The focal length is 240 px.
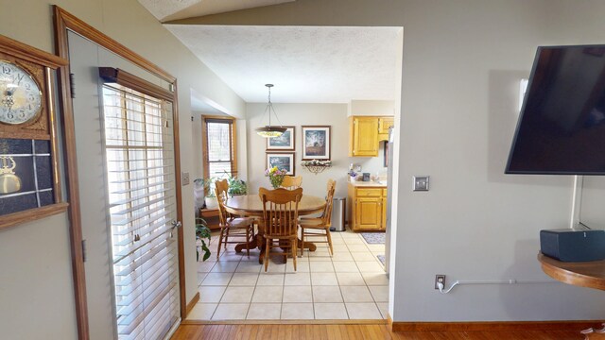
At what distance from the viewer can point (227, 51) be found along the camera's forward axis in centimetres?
225

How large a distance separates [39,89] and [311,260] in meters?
2.95

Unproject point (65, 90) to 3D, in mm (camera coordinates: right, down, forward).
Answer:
(-990, -334, 1023)

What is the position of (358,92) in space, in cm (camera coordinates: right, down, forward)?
(87, -121, 380)

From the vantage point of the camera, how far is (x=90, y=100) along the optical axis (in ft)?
3.84

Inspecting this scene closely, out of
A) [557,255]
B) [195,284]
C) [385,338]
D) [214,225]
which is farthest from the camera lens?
[214,225]

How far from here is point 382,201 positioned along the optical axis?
4242 mm

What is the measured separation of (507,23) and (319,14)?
1352mm

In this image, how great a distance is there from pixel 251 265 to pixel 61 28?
2729mm

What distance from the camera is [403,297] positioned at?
193 centimetres

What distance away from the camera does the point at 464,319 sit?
196 cm

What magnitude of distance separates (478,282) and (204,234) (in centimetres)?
250

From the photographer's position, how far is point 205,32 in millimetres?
1900

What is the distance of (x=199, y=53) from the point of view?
229 cm

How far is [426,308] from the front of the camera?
195cm

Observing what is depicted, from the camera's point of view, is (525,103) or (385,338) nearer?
(525,103)

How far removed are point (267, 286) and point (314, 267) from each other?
669 millimetres

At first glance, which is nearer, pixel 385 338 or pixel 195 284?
pixel 385 338

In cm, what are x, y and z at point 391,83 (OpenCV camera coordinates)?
(121, -117, 332)

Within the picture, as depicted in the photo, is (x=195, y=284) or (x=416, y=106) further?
(x=195, y=284)

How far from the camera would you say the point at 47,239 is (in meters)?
0.97

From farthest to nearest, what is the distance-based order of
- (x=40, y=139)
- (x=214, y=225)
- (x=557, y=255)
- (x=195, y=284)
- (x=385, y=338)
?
(x=214, y=225), (x=195, y=284), (x=385, y=338), (x=557, y=255), (x=40, y=139)

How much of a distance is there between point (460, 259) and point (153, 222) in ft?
7.44
